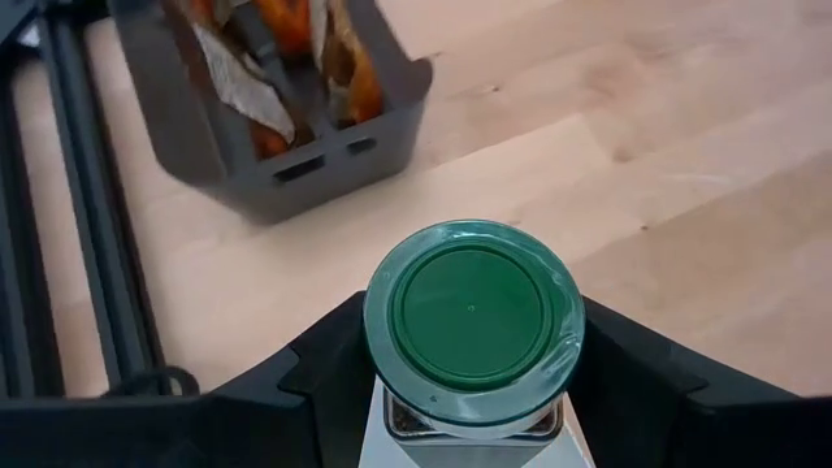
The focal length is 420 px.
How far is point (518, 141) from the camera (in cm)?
28.9
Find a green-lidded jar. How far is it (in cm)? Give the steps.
Position in the image: (475, 304)
Opposite edges: (396, 247), (553, 404)
Span in the image = √((553 - 396)² + (404 - 247)²) = 222 px
Actual span ≈ 4.4 cm
Distance = focal length · actual span / span in the image = 420 · 4.4 / 222 = 8.3 cm
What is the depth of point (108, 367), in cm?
22.0
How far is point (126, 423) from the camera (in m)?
0.034
